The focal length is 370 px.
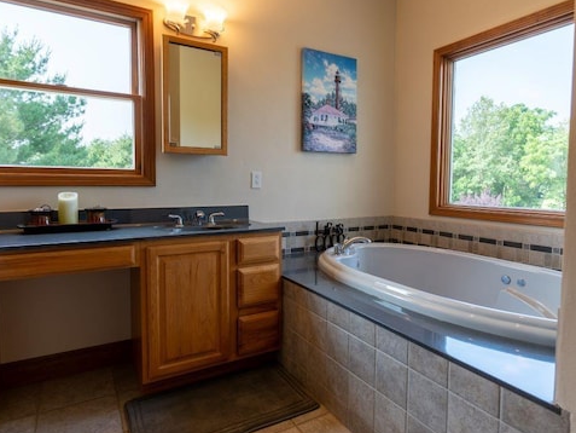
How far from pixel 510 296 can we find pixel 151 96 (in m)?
2.42

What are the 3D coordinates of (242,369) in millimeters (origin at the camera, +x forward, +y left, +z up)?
(2203, 265, -890)

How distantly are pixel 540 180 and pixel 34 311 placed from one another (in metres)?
3.03

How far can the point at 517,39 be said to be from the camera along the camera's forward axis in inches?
90.7

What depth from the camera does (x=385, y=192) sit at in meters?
3.19

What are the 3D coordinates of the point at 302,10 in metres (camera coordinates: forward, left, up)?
(2.66, -0.11, 1.51)

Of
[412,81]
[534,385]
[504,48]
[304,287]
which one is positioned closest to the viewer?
[534,385]

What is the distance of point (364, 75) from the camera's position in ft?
9.74

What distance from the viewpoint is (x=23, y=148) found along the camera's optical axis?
2.00m

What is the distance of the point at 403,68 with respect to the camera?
3049 millimetres

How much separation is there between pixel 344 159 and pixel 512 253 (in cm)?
135

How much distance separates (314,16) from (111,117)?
1.62 metres

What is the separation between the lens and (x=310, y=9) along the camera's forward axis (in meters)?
2.69

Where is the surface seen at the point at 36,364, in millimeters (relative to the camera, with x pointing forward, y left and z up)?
(2091, 1372, -807)

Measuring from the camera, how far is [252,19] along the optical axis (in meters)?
2.48

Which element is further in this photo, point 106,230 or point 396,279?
point 396,279

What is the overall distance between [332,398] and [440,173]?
1.85 m

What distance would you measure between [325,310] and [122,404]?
1113 millimetres

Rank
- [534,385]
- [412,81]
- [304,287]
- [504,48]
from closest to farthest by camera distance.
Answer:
[534,385] < [304,287] < [504,48] < [412,81]

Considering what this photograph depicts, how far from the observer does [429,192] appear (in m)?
2.90

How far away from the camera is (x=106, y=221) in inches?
80.8
